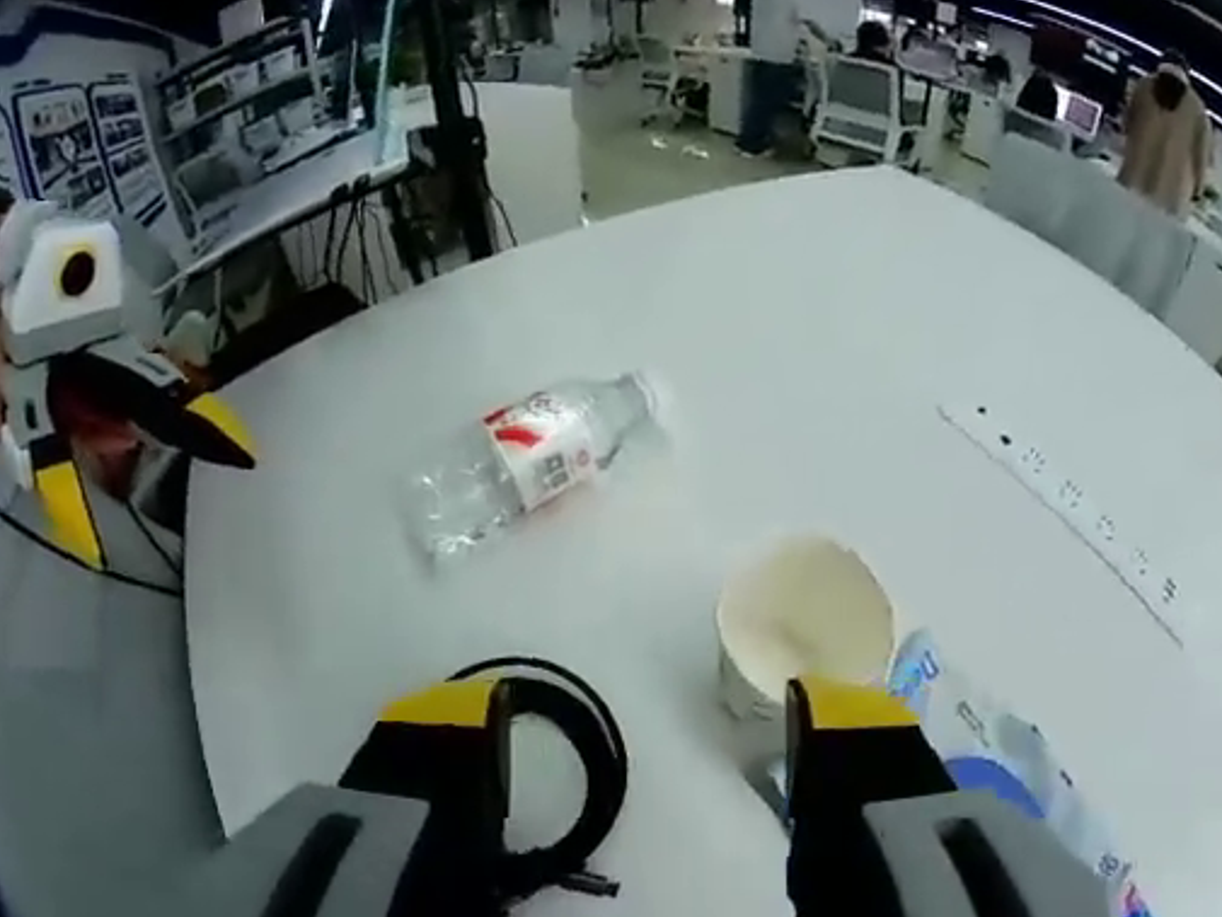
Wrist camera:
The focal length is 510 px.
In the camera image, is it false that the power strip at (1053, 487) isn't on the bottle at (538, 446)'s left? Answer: No.
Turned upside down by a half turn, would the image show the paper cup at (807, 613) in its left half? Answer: Yes.
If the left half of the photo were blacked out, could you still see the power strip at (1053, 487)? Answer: Yes.
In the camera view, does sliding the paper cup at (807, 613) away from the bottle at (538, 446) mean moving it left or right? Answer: Right.
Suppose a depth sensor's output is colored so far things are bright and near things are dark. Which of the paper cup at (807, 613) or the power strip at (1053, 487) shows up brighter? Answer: The power strip.
